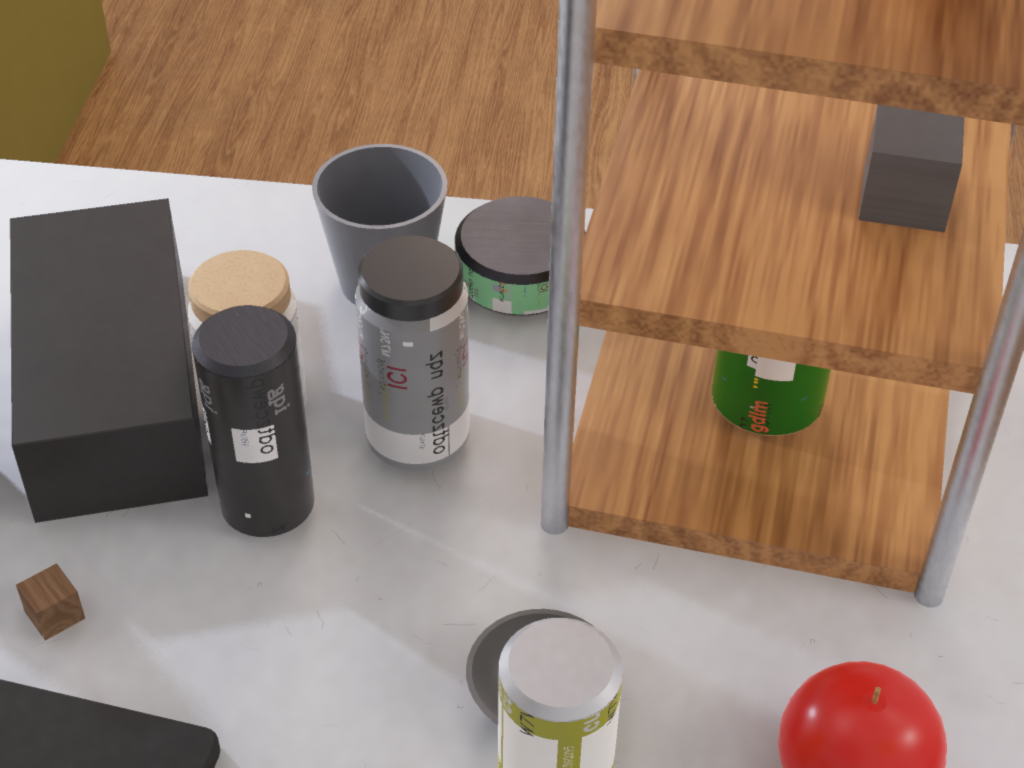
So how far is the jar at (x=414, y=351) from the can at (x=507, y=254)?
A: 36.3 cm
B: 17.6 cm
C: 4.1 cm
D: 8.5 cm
B: 17.6 cm
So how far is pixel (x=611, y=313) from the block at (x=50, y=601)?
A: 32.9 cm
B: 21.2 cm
A: 32.9 cm
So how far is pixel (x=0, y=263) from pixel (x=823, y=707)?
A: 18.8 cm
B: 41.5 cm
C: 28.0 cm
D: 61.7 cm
D: 61.7 cm
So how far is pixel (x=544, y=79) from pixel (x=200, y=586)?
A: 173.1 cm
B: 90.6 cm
A: 173.1 cm
